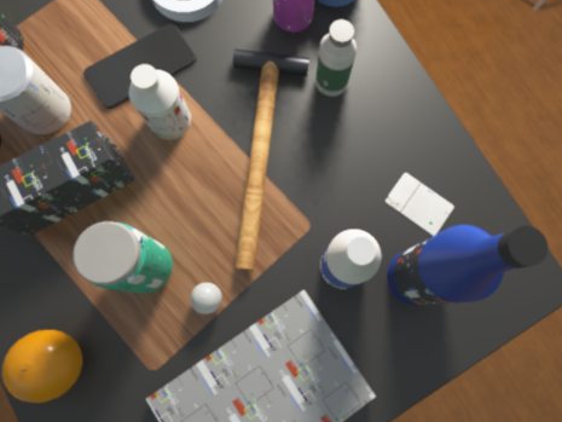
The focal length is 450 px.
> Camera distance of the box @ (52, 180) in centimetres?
about 55.4 cm
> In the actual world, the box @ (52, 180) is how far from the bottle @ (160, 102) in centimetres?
about 15.7 cm
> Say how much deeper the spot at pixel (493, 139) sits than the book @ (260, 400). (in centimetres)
about 100.2 cm
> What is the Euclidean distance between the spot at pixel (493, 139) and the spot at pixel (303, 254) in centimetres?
about 122.6 cm
